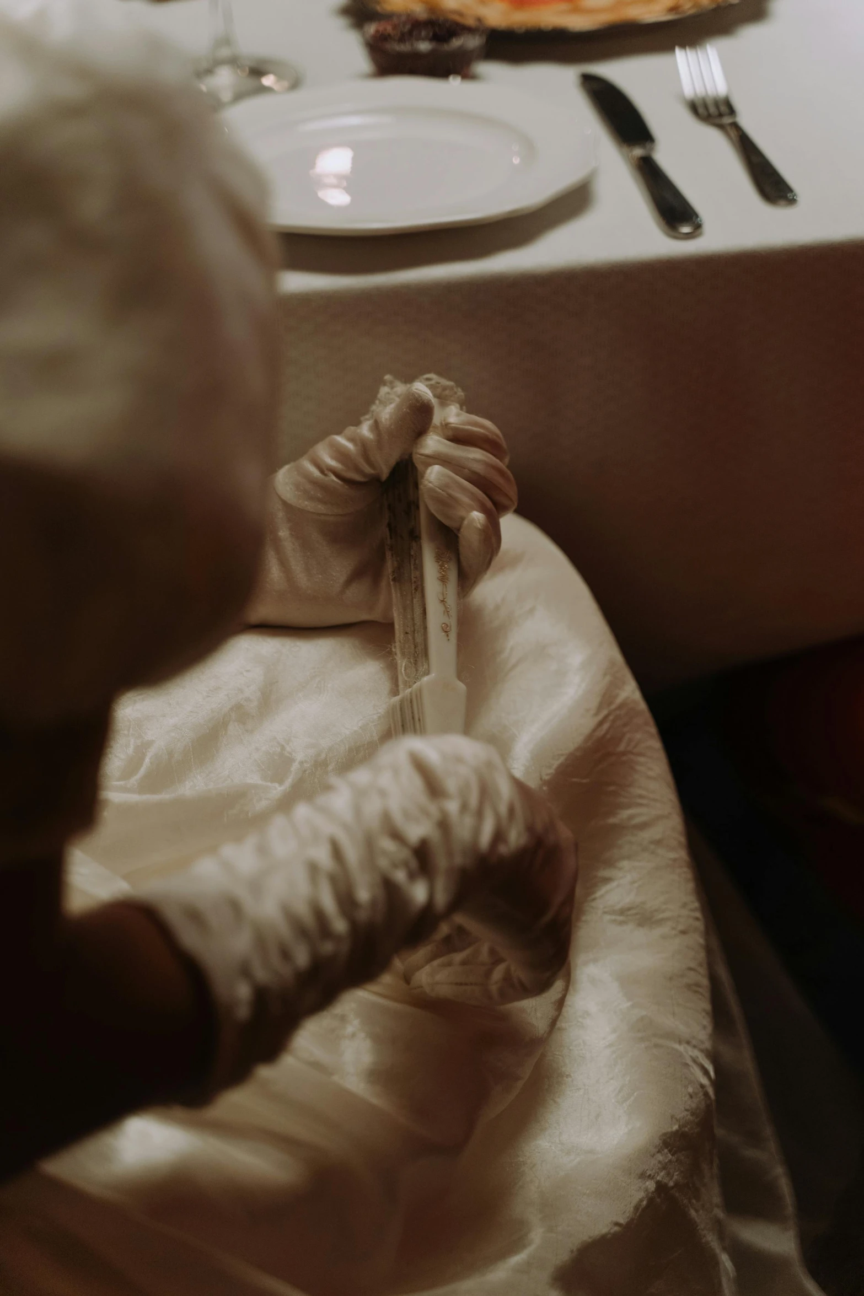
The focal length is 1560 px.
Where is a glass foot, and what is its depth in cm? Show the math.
Pixel: (245, 78)
Edges: (198, 82), (299, 74)
Size in the image = √((299 - 198)² + (82 - 74)²) = 101 px
True size ≈ 8.1 cm
Distance = focal length × true size / size in the image = 1560 × 8.1 / 101 = 125.1 cm
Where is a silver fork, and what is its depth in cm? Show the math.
Pixel: (727, 118)
Edges: (679, 46), (785, 206)
Size in the image = √((785 - 679)² + (206 - 46)²) = 192 px
True size ≈ 14.8 cm
Distance = focal length × true size / size in the image = 1560 × 14.8 / 192 = 120.2 cm
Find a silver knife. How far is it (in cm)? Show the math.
Pixel: (643, 156)
Edges: (592, 73), (692, 237)
Size in the image = √((692 - 592)² + (237 - 73)²) = 192 px
True size ≈ 14.1 cm
Distance = focal length × true size / size in the image = 1560 × 14.1 / 192 = 114.6 cm
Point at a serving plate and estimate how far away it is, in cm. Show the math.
Pixel: (408, 154)
Edges: (253, 154), (592, 152)
Size in the image = √((592 - 253)² + (154 - 152)²) = 339 px
True size ≈ 24.4 cm
Distance = focal length × true size / size in the image = 1560 × 24.4 / 339 = 112.3 cm
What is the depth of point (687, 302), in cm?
106.8
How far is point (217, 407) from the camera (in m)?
0.58
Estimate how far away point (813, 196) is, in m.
1.09
